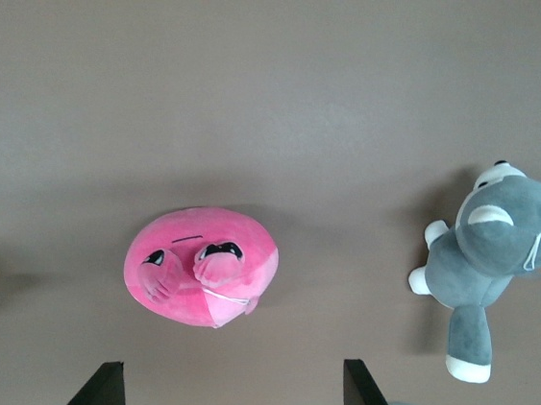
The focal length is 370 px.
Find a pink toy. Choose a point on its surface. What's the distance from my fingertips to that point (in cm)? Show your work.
Where the fingertips would meet: at (234, 367), depth ≈ 16.4 cm
Pink toy: at (202, 267), depth ≈ 35.6 cm
Ahead = object depth - fingertip depth = 35.6 - 16.4 = 19.2 cm
Right of the fingertips ≈ -4.3 cm
Down from the fingertips ≈ -2.6 cm
Total distance = √(ahead² + right² + down²) = √(19.2² + (-4.3)² + (-2.6)²) = 19.8 cm
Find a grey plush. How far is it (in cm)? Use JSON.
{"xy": [486, 259], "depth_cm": 42.1}
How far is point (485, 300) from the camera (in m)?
0.470
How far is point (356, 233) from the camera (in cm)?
54.0
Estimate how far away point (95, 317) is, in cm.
56.3
